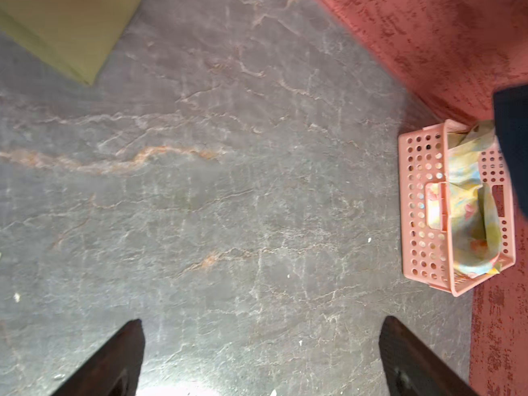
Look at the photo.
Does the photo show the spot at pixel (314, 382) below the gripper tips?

Yes

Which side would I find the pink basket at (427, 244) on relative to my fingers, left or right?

Right

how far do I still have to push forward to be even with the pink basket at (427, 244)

~283 millimeters

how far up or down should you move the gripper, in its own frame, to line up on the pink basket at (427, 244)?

Down by 200 millimeters

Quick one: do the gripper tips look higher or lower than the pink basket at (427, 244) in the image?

Lower

